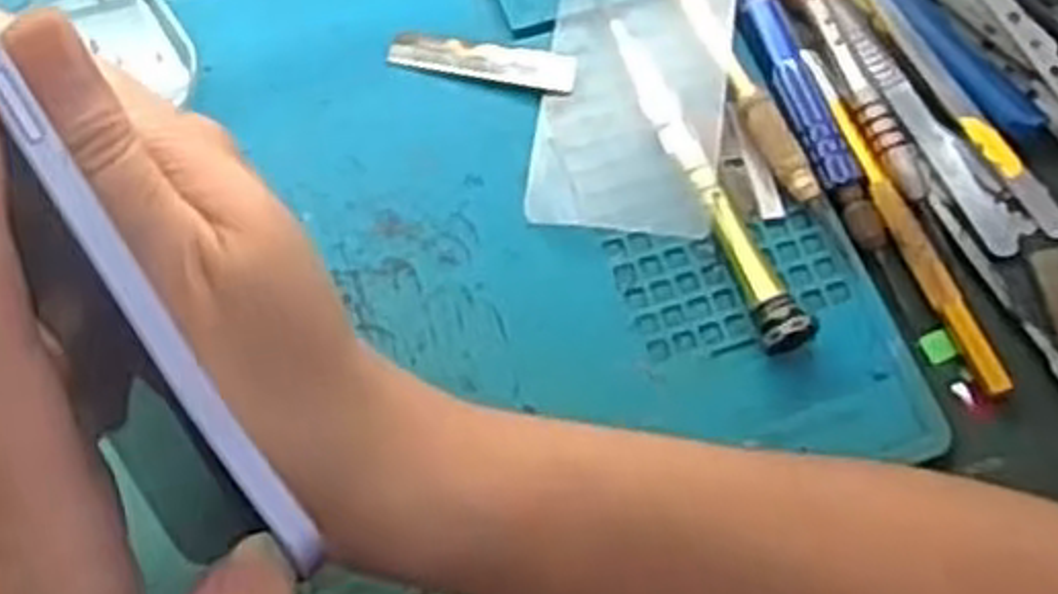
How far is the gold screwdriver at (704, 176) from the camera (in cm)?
39.7
